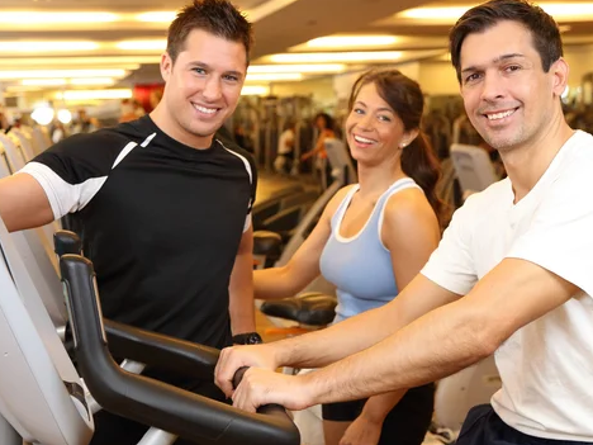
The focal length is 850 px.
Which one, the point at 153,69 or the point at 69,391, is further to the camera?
the point at 153,69

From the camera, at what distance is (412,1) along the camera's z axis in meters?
9.76

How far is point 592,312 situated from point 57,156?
112 cm

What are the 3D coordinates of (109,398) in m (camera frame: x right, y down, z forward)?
(-0.25, 0.23, 1.14)

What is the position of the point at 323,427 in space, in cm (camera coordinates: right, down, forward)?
(8, 62, 256)

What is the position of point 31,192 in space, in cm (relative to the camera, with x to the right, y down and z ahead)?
(-54, -6, 173)

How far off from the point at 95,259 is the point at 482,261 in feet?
2.75

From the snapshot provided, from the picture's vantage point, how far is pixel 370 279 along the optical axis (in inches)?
92.9

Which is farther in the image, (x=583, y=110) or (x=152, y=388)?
(x=583, y=110)

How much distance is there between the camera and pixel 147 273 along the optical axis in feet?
6.13

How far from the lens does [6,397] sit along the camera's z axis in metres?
1.16

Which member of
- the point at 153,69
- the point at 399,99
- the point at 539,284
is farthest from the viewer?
the point at 153,69

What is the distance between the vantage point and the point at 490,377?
133 inches

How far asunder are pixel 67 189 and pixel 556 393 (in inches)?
41.4

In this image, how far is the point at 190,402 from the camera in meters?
1.15

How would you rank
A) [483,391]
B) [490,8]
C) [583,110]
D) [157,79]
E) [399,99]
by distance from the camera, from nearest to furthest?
[490,8]
[399,99]
[483,391]
[583,110]
[157,79]

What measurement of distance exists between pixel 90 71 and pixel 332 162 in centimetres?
1277

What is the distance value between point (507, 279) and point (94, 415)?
90 cm

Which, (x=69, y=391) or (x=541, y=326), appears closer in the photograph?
(x=69, y=391)

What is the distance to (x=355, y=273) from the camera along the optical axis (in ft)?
7.80

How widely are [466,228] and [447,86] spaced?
17977mm

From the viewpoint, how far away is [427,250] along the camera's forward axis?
228 cm

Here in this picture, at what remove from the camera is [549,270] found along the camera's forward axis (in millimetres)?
1346
